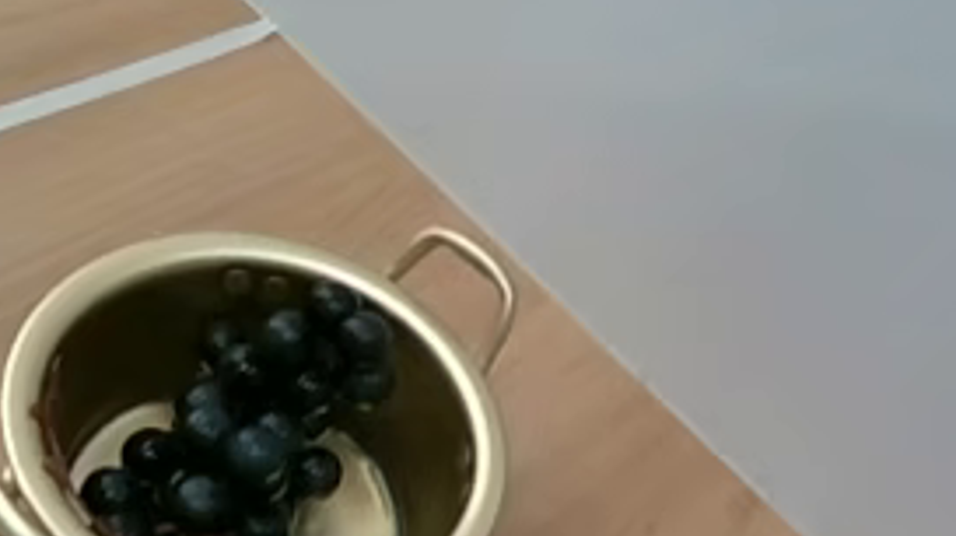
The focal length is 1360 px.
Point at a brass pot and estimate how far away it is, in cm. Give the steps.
Location: (106, 348)
Edges: (5, 450), (502, 450)
Size in the image = 502 - 5 = 497 px
Real size ≈ 16.2 cm
Distance = focal length · real size / size in the image = 1360 · 16.2 / 497 = 44.3 cm
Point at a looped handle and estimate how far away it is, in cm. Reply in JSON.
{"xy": [456, 243], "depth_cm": 51.6}
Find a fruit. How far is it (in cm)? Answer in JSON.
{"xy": [316, 478], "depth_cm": 50.0}
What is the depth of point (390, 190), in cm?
64.9
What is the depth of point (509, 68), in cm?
60.4
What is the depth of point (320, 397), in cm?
50.3
